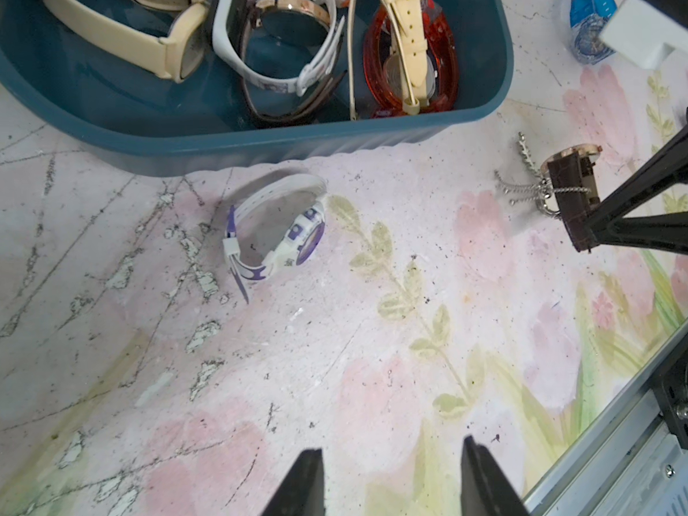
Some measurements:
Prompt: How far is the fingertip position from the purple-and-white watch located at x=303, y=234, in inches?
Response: 4.9

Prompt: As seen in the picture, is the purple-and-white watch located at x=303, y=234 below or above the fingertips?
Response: above

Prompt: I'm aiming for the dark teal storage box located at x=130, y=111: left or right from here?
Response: left

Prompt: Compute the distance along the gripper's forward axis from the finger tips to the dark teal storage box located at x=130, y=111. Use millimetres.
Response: 139

